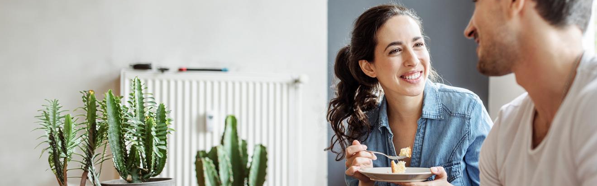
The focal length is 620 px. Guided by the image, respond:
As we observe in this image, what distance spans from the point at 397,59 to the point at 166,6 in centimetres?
165

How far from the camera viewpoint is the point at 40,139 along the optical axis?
293 centimetres

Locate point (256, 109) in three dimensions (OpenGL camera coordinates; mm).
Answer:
(-211, -81, -3108)

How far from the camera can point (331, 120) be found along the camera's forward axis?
6.46ft

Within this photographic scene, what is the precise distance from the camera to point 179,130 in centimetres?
299

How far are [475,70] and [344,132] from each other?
1734 mm

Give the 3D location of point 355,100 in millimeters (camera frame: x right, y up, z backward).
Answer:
(183, -25, -1969)

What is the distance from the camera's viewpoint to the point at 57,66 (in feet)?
9.77

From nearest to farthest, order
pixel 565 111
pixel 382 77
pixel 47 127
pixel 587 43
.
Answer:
pixel 565 111 < pixel 47 127 < pixel 382 77 < pixel 587 43

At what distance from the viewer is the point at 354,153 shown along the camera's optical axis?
1.66 meters

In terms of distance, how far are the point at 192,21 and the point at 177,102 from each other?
42 centimetres

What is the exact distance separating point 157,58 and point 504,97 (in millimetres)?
1815

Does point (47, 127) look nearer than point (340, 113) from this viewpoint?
Yes

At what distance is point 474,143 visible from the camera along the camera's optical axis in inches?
69.4

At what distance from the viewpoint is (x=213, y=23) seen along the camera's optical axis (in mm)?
3134

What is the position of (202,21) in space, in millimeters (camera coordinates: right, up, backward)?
(-484, 358, -3124)

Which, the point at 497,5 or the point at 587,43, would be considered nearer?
the point at 497,5

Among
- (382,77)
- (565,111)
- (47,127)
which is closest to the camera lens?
(565,111)

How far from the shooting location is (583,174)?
83 centimetres

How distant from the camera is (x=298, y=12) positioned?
3239mm

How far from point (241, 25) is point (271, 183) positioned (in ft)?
2.70

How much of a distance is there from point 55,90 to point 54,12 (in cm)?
37

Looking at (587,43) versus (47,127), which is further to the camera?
(587,43)
